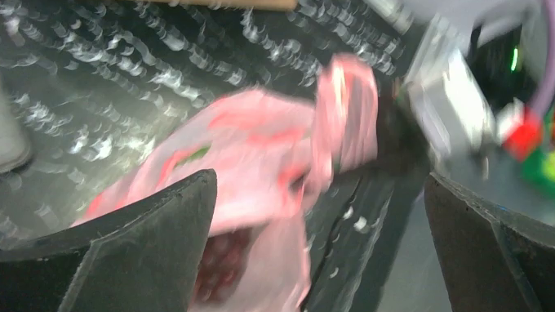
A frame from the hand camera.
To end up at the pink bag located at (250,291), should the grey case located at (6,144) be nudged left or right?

Right

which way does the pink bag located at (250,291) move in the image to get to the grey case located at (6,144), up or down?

Up

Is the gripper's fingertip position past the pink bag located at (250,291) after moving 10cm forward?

Yes

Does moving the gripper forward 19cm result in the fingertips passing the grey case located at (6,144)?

Yes

